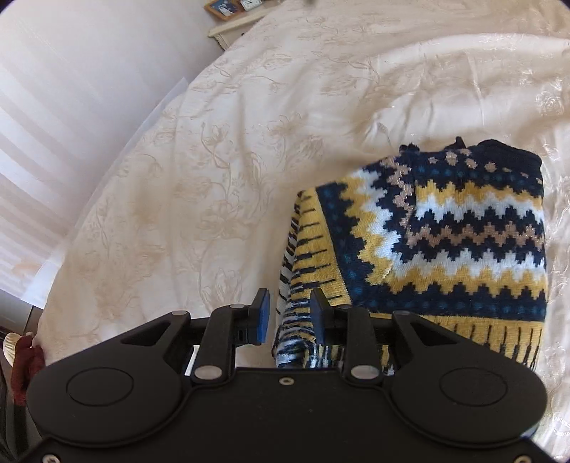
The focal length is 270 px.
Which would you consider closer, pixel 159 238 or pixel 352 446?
pixel 352 446

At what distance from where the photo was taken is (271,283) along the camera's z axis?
0.793 feet

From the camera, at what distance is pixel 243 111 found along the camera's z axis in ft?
1.274

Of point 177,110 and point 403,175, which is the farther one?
point 177,110

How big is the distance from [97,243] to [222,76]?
0.415 metres

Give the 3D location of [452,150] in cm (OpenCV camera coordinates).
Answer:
(13.8, -7.0, 18.5)

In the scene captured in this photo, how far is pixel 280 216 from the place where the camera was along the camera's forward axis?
0.268m

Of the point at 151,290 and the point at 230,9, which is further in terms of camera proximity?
the point at 230,9

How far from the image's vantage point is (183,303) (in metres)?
0.266

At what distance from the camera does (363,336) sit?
7.4 centimetres

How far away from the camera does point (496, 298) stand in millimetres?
131

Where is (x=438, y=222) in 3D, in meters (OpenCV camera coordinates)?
(0.109, -0.009, 0.171)

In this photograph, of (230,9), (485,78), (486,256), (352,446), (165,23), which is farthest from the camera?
(230,9)

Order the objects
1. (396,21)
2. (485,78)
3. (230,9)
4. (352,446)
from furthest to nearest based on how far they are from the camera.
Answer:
(230,9) > (396,21) > (485,78) > (352,446)

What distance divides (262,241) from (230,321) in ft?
0.607

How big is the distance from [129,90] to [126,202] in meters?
0.967

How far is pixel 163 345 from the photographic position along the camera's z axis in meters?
0.065

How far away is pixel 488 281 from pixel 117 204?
1.606 ft

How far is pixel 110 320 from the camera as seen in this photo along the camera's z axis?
301mm

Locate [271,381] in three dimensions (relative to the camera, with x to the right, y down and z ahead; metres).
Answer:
(-0.004, 0.034, 0.055)

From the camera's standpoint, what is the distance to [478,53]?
0.266 metres

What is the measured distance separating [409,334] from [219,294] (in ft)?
0.706

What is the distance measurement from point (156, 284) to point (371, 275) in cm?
24.8
